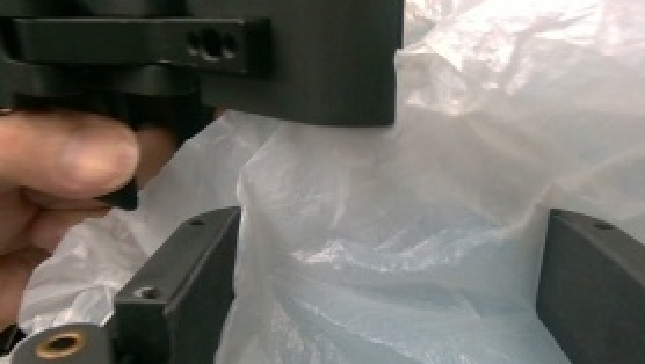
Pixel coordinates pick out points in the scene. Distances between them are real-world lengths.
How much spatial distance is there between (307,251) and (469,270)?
0.034m

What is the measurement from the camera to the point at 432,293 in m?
0.103

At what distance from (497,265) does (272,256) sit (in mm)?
47

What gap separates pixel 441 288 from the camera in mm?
103

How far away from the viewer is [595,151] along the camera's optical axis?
0.093 meters

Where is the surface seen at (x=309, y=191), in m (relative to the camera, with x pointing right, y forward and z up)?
(-0.003, 0.107, -0.002)

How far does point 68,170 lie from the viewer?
0.448 feet

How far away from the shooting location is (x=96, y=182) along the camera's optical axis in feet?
0.450

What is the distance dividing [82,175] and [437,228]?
0.310ft

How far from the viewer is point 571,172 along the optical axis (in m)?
0.093

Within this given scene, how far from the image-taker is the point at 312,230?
0.107 m

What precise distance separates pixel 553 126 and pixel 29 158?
5.14 inches

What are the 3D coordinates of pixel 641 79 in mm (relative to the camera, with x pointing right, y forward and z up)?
(61, 94, 19)

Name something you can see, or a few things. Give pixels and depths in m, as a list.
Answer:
- bag (571, 124): 0.093 m

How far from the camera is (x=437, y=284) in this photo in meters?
0.102
